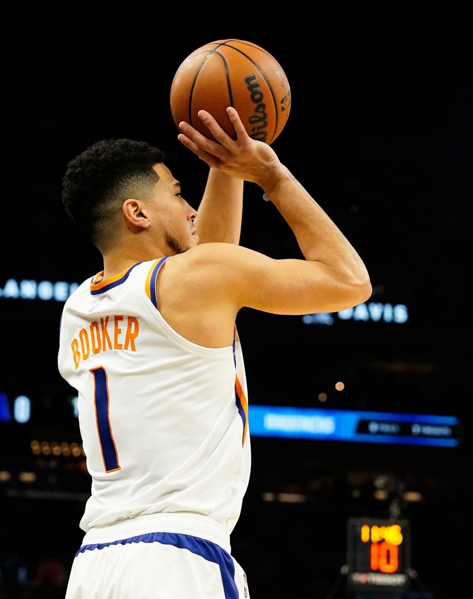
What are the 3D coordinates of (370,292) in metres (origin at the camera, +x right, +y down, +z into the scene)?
(0.36, -0.02, 2.19)

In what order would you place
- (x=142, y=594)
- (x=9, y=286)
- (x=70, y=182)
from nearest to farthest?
1. (x=142, y=594)
2. (x=70, y=182)
3. (x=9, y=286)

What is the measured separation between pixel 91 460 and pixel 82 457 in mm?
13065

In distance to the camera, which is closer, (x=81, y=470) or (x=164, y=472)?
(x=164, y=472)

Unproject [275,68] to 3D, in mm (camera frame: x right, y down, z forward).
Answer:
(121, -719, 2529)

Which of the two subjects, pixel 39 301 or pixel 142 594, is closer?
pixel 142 594

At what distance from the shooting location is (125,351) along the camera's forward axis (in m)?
2.07

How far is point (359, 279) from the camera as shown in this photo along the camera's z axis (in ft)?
7.02

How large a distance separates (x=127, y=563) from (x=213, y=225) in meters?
1.22

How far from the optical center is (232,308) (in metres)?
2.07

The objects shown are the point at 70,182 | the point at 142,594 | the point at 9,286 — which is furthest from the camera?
the point at 9,286

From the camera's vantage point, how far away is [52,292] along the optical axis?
12445 millimetres

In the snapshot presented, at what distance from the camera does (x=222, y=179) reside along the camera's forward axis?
2727 millimetres

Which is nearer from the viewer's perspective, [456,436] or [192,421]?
[192,421]

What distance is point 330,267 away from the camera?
6.97ft

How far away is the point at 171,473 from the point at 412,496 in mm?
13992

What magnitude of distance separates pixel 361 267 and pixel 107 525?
36.8 inches

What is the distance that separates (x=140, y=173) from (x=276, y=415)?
11.9 metres

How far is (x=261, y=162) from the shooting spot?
2.26m

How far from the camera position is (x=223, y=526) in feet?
6.56

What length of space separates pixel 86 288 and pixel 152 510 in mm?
724

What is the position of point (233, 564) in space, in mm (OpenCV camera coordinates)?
(-7, 643, 1970)

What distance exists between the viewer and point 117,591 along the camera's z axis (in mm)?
1861
